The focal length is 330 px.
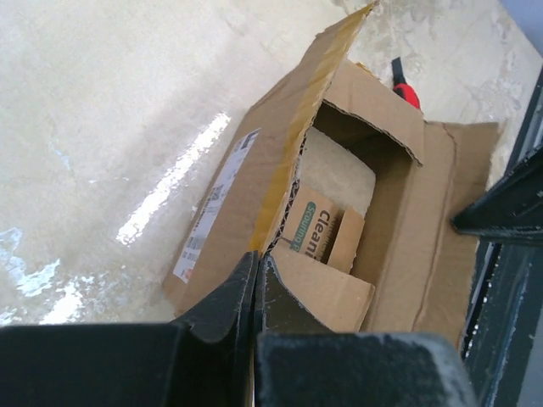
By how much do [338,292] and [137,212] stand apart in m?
0.195

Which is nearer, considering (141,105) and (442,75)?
(141,105)

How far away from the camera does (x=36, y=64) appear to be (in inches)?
11.05

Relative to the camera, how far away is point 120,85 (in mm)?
306

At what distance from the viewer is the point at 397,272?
0.738 feet

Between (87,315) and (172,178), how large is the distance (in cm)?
13.6

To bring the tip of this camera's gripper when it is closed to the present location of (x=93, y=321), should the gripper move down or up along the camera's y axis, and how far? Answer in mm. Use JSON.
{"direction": "down", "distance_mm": 71}

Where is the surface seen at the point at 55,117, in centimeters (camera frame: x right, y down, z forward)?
(-19.0, -7.6, 28.0)

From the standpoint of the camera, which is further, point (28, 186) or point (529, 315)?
point (529, 315)

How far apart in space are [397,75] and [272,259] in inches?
16.33

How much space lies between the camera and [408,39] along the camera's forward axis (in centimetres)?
47.8

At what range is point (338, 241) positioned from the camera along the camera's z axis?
0.231 meters

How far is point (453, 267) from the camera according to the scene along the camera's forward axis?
0.737 ft

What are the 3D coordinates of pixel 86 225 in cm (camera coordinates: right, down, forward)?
(-16.1, 1.7, 27.9)

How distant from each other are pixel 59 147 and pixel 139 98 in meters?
0.082

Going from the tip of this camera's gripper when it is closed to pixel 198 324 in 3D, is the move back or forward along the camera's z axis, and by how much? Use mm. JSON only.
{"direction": "back", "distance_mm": 74}

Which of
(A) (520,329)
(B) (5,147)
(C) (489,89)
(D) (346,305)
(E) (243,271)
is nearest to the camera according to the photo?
(E) (243,271)

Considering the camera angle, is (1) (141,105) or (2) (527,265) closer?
(1) (141,105)

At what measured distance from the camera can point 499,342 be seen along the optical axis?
18.02 inches

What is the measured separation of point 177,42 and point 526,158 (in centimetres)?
32.0

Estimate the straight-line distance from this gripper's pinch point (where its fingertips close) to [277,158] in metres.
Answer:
0.052

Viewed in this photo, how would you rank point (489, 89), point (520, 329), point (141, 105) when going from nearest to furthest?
1. point (141, 105)
2. point (520, 329)
3. point (489, 89)

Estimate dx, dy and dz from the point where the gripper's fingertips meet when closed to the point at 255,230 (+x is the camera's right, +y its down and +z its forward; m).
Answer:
(-0.002, -0.013, 0.005)

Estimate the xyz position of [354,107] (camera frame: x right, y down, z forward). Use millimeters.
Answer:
(53, -67, 225)

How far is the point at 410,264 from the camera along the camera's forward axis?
0.746 feet

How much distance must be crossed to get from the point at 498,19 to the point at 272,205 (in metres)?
0.673

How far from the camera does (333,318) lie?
199mm
